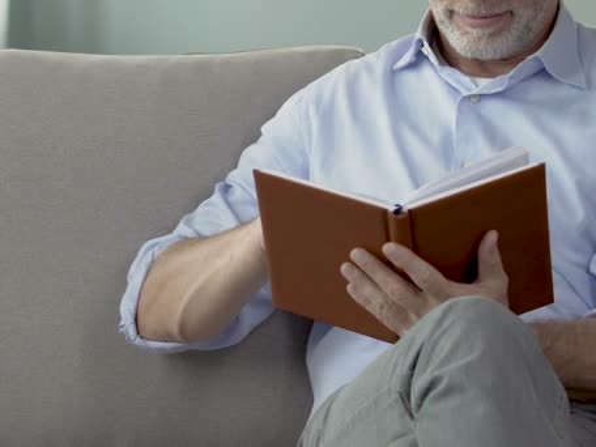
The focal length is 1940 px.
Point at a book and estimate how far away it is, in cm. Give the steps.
Pixel: (408, 224)
Opposite edges: (267, 250), (546, 218)
Size in the image = sqrt((546 - 267)^2 + (250 - 218)^2) = 281 px
Real size ≈ 28.0 cm
Depth = focal length * real size / size in the image = 1940 * 28.0 / 281 = 193.3 cm
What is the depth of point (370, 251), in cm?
191.9
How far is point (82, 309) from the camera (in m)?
2.339
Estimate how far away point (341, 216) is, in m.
1.906
